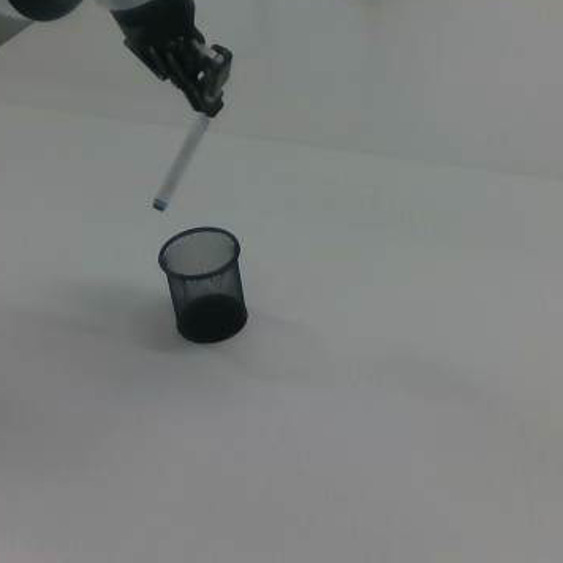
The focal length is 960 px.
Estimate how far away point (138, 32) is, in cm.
88.9
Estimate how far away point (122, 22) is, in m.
0.89
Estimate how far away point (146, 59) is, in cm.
98.5
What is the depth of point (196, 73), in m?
0.95
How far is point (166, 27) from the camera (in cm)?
88.7
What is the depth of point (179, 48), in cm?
92.0
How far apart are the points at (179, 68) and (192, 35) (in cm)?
4.5
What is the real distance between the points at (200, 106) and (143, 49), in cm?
8.7
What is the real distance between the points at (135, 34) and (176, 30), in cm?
3.8
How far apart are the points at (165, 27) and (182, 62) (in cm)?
5.8
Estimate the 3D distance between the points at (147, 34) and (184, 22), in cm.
3.6
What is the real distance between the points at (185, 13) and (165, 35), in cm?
2.8
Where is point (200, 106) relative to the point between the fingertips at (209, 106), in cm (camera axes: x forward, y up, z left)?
0.2, 0.0, 1.0
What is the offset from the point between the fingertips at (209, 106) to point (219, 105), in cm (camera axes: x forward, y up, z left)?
-2.0, 0.0, -1.0
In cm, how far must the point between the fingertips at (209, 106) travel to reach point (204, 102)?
3.1
